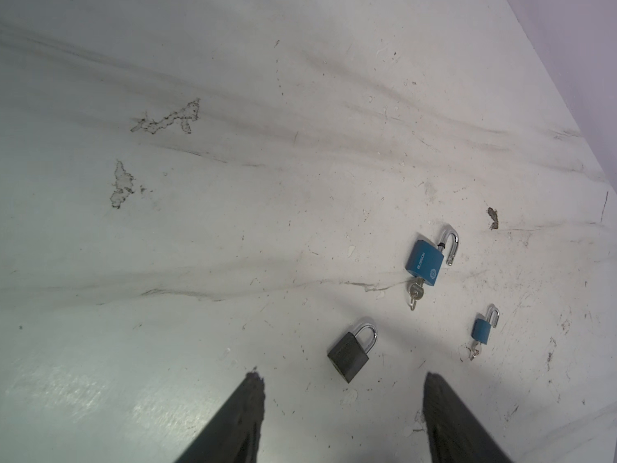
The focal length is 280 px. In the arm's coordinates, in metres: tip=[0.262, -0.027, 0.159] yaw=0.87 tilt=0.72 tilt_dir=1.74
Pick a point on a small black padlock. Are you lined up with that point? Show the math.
Small black padlock: pixel (348, 355)
Spot straight below the gripper: (254, 313)
Gap right in the image ≈ 0.080 m
Gap up in the image ≈ -0.041 m
Image right, in the arm's axes = (cos(yaw), sin(yaw)) = (cos(0.87), sin(0.87)) = (0.645, 0.764)
Image up, in the arm's axes = (-sin(yaw), cos(yaw)) = (-0.764, 0.645)
Move = gap right × image right + gap up × image up = 0.080 × (0.645, 0.764) + (-0.041) × (-0.764, 0.645) = (0.083, 0.035) m
New position = tip + move = (0.262, -0.027) + (0.083, 0.035) = (0.345, 0.008) m
Distance to move = √(0.083² + 0.035²) = 0.090 m
Lined up (within 0.02 m)? 0.090 ≥ 0.02, so no
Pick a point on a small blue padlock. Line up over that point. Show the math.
Small blue padlock: pixel (424, 263)
Spot straight below the gripper: (254, 313)
Gap right in the image ≈ 0.171 m
Gap up in the image ≈ 0.033 m
Image right, in the arm's axes = (cos(yaw), sin(yaw)) = (cos(0.87), sin(0.87)) = (0.645, 0.764)
Image up, in the arm's axes = (-sin(yaw), cos(yaw)) = (-0.764, 0.645)
Move = gap right × image right + gap up × image up = 0.171 × (0.645, 0.764) + 0.033 × (-0.764, 0.645) = (0.085, 0.152) m
New position = tip + move = (0.262, -0.027) + (0.085, 0.152) = (0.347, 0.125) m
Distance to move = √(0.085² + 0.152²) = 0.174 m
Lined up to begin with (within 0.02 m)? 0.174 ≥ 0.02, so no
